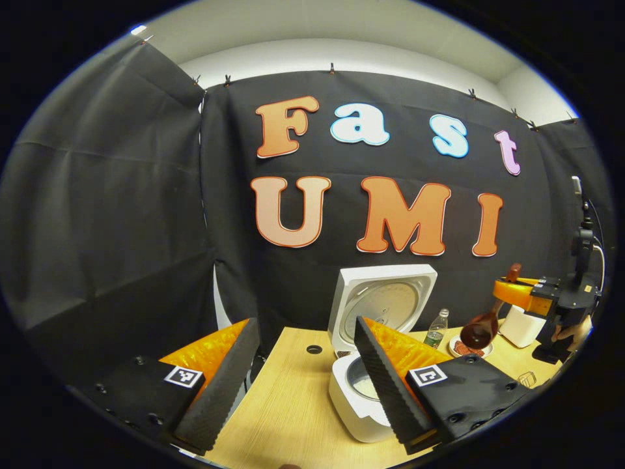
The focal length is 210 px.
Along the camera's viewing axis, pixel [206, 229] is 80.3 centimetres out.
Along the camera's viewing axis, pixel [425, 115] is 62.1 centimetres out.
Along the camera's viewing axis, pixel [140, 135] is 40.4 centimetres out.
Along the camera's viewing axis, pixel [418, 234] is 68.8 centimetres out.
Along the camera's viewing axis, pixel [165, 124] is 50.9 centimetres out.
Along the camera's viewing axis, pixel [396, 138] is 65.5 centimetres out.
